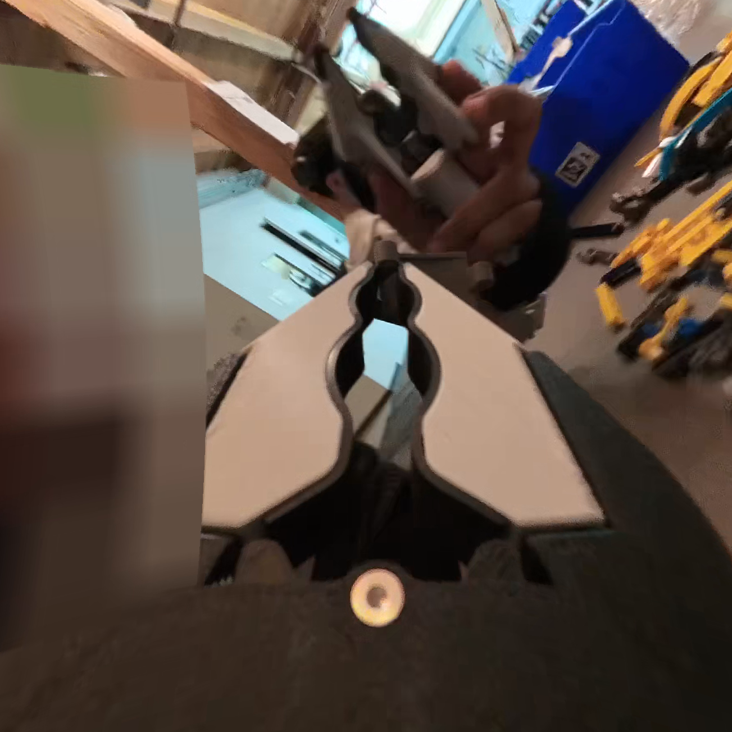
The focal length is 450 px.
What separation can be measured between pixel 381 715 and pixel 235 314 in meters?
4.458

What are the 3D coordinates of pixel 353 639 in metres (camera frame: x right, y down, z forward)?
(-0.001, 0.029, 0.053)

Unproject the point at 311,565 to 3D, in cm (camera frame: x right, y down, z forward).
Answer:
(-3.8, 13.8, 34.6)

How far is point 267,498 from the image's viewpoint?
0.071m

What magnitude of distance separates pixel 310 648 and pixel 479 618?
0.73 inches

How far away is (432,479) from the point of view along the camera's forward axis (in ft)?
0.239

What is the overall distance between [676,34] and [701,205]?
388 millimetres

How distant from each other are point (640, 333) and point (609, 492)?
9.22 inches

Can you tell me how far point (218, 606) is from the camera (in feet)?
0.184

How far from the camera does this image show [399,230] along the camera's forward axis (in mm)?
254

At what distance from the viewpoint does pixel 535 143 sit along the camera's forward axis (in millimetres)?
456

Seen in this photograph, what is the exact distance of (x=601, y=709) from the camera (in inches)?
1.86

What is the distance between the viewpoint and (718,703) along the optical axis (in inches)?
1.86

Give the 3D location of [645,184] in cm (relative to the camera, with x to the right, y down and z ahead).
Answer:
(24.5, -16.1, 36.7)

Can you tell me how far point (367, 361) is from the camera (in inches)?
174.17

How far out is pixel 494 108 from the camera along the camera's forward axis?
0.199 metres
